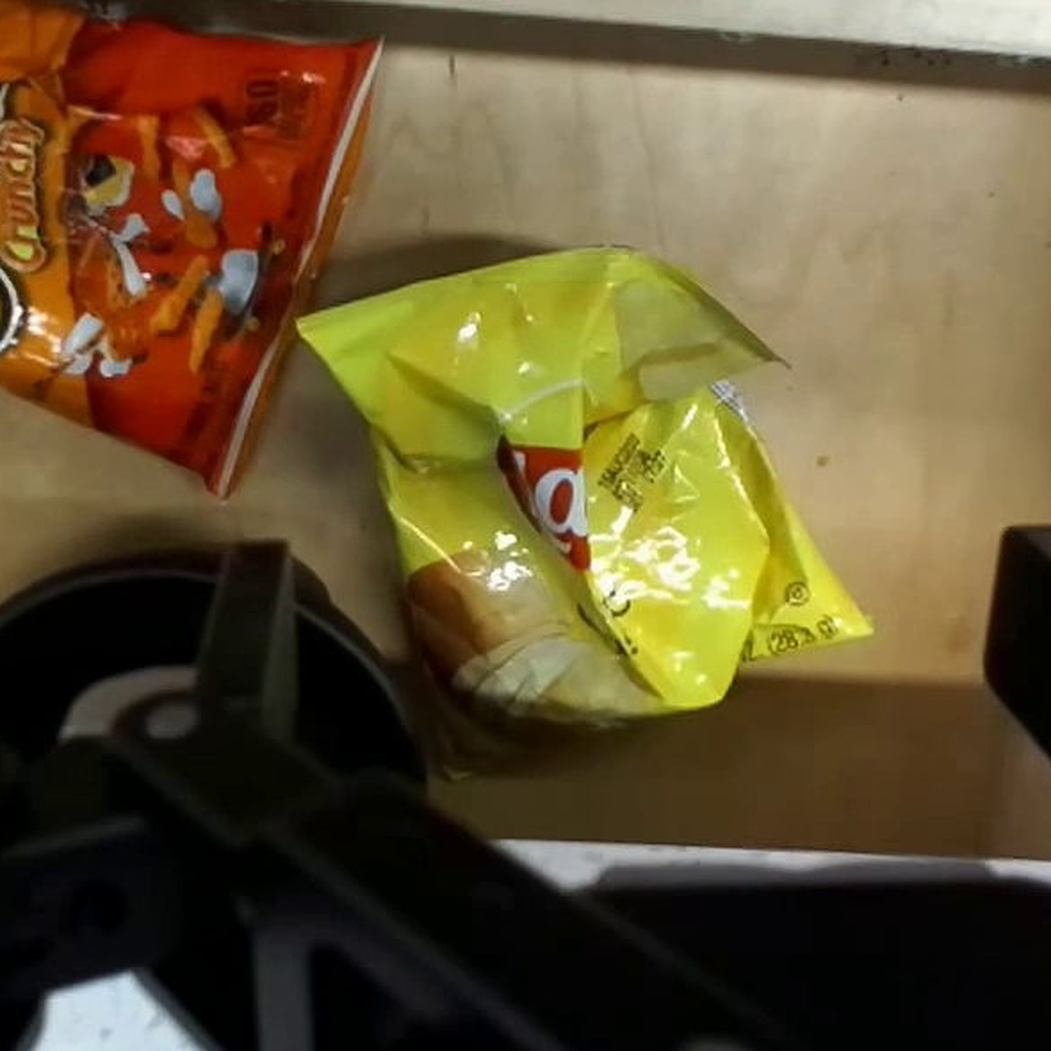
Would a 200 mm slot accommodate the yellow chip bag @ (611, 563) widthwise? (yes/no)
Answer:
yes
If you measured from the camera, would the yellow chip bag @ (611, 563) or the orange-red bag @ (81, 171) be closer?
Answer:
the orange-red bag
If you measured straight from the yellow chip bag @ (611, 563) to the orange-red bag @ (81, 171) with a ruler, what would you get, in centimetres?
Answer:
approx. 16.5 cm
